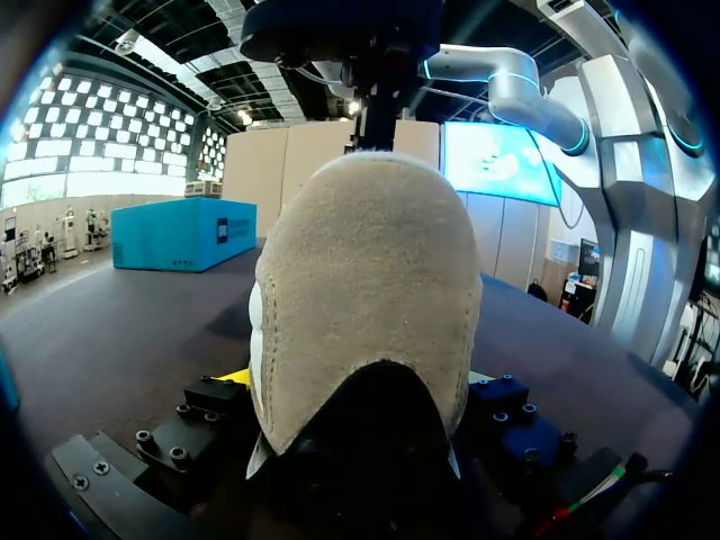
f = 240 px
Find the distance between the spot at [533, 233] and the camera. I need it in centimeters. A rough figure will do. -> I'd estimate 211 cm.
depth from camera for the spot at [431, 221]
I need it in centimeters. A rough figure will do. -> Its depth is about 6 cm.
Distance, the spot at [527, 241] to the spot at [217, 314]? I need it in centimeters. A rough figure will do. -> Roughly 284 cm.
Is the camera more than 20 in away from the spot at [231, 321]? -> No.
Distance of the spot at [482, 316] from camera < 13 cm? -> No.
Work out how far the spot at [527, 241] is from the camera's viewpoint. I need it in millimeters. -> Depth: 2157 mm.
